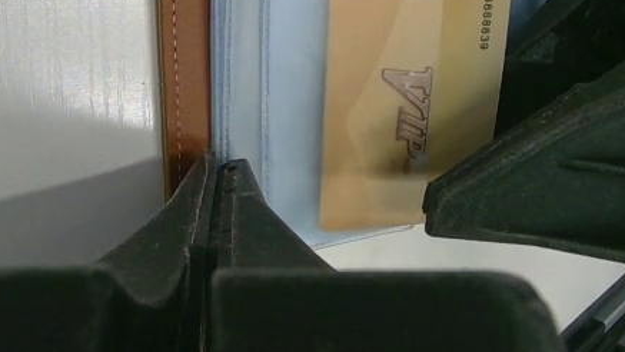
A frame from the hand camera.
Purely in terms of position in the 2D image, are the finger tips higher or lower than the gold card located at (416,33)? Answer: The finger tips are lower in the 2D image.
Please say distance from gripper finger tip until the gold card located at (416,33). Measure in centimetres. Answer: Distance is 6.4 centimetres.
